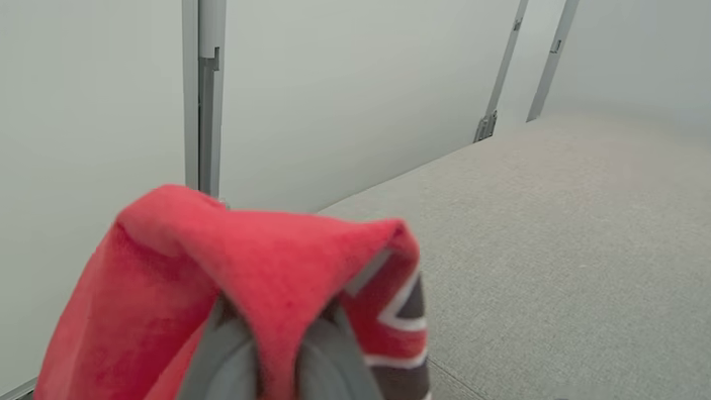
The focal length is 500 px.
(1) Which one is less deep in the scene, pixel (x=584, y=103) or pixel (x=29, y=192)? Answer in a sentence.
Solution: Pixel (x=584, y=103) and pixel (x=29, y=192) differ in depth, and the closer of them is pixel (x=29, y=192).
(2) What's the range from the camera to pixel (x=257, y=32)? Answer in a sentence.
Solution: From the viewpoint of this photo, pixel (x=257, y=32) is 73.1 centimetres away.
(3) How far is pixel (x=546, y=267) from where the picture was taken? Answer in a sentence.
Solution: Seen from the camera, pixel (x=546, y=267) lies at a depth of 54.2 centimetres.
(4) Between pixel (x=612, y=173) and pixel (x=510, y=82), which is nearer the lens? Answer in a sentence.
Solution: When pixel (x=510, y=82) and pixel (x=612, y=173) are compared by distance to the camera, the closer is pixel (x=612, y=173).
(5) Measure pixel (x=257, y=32) to pixel (x=510, y=82), straight line. Answer in a sentence.
Solution: The estimated distance from pixel (x=510, y=82) to pixel (x=257, y=32) is 106.8 centimetres.
(6) Could you check if pixel (x=607, y=72) is closer to the camera than 210 centimetres?
Solution: yes
